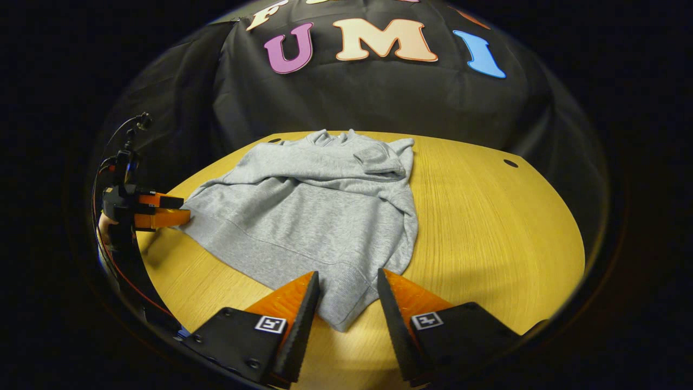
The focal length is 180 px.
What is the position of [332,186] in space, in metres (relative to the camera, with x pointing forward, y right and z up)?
(0.271, -0.024, 0.025)

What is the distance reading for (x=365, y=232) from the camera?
0.18m

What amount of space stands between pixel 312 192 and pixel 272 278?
159 millimetres

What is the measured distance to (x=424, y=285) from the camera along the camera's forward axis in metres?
0.14

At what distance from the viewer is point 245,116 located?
0.70 meters

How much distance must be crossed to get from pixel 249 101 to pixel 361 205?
34.03 inches

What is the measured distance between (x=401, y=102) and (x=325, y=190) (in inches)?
20.34

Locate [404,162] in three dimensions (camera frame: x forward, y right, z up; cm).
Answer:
(32.9, 11.6, 8.6)

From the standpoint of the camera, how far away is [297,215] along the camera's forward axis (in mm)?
220

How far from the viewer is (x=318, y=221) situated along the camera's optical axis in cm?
21.2

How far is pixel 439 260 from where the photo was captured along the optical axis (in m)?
0.16

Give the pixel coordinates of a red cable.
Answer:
(115,264)

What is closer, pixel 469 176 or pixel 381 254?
pixel 381 254

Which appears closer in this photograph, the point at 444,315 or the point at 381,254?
the point at 444,315

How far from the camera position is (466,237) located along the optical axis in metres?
0.18

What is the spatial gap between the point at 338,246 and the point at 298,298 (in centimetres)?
9.0

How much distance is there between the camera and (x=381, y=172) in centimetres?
26.9

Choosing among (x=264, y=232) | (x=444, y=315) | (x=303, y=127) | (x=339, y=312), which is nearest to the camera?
(x=444, y=315)
